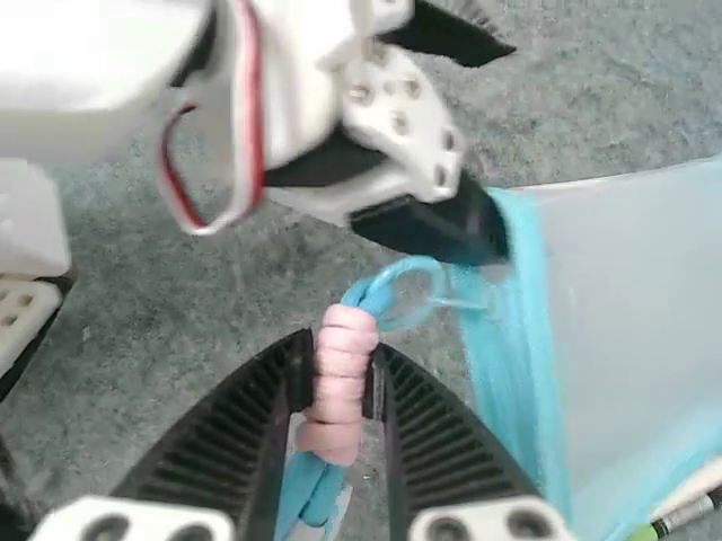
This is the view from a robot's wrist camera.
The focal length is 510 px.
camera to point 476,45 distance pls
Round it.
Around 18 cm.
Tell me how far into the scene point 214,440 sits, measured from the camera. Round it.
Around 9 cm.
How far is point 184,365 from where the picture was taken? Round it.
Around 23 cm.
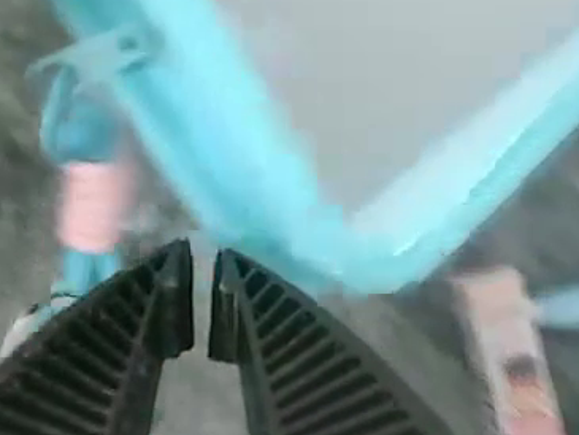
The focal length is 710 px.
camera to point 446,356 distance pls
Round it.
Around 22 cm.
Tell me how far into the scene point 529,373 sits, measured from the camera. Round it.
Around 21 cm.
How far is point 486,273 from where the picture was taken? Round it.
Around 21 cm.
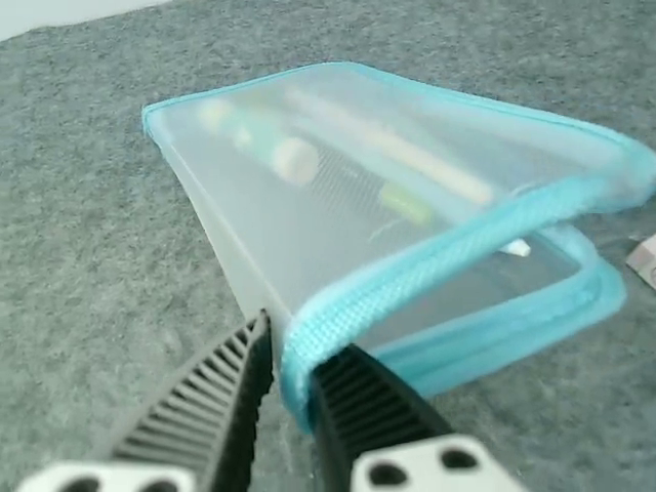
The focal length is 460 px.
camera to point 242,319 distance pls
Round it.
Around 20 cm.
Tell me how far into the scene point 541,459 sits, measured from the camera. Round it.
Around 16 cm.
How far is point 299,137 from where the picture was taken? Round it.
Around 23 cm.
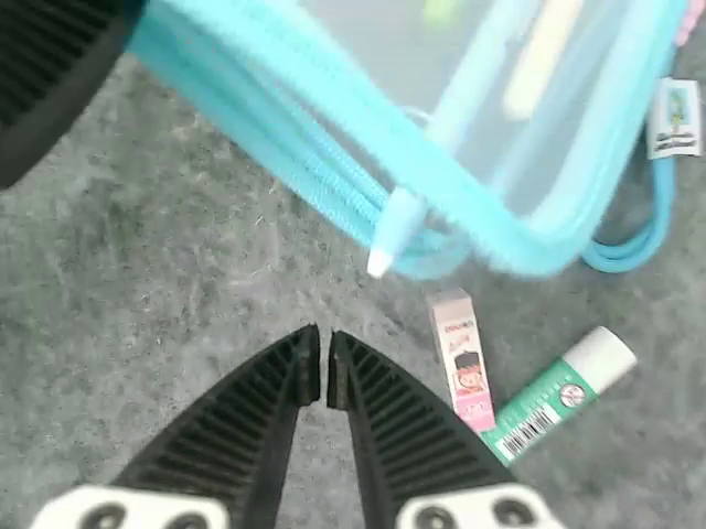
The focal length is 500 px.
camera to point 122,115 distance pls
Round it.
Around 18 cm.
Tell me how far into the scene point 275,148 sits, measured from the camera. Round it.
Around 13 cm.
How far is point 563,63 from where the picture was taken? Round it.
Around 15 cm.
